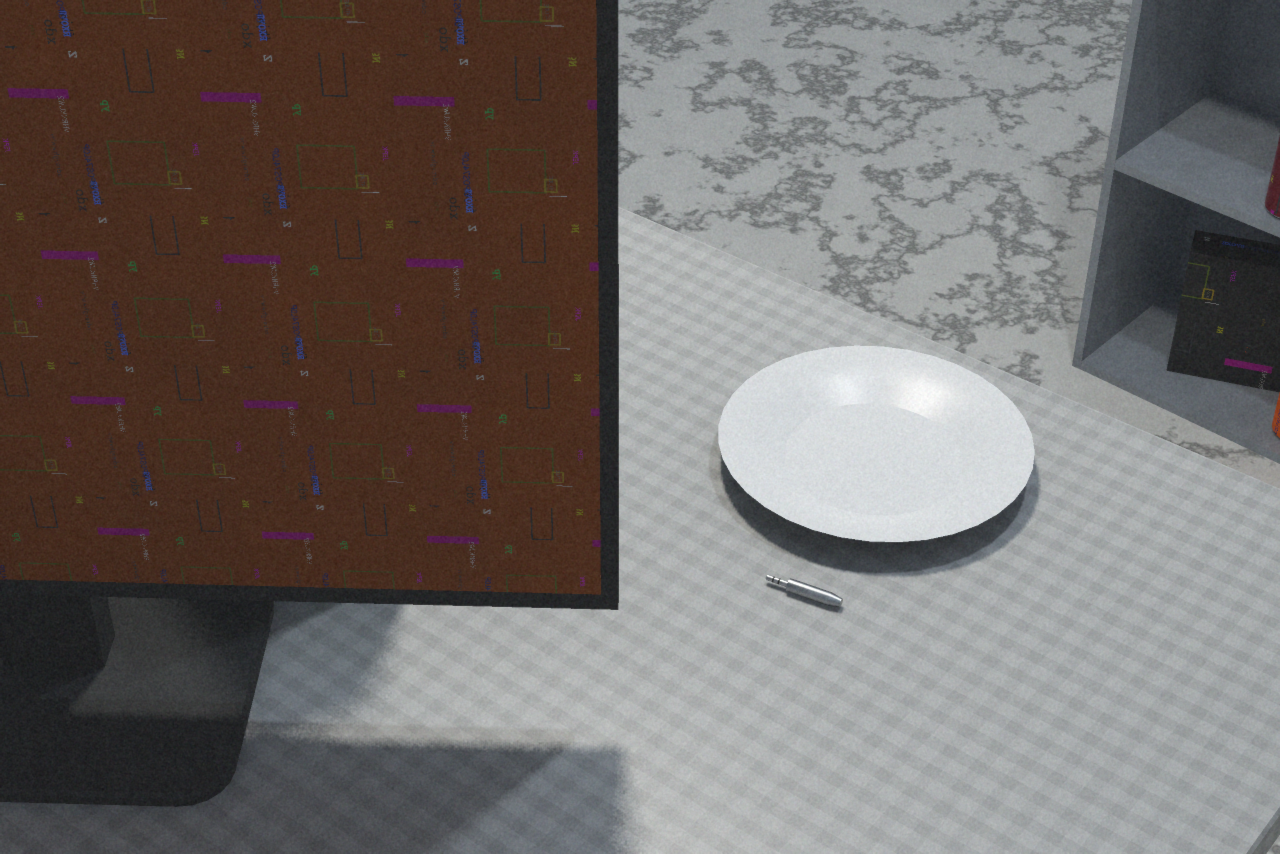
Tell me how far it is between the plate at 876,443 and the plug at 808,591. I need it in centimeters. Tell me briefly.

approx 14.8 cm

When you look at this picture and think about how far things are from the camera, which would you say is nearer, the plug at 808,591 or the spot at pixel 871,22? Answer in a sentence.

The plug at 808,591 is closer to the camera.

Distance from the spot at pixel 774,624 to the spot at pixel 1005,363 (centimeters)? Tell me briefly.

Looks like 170.4 cm.

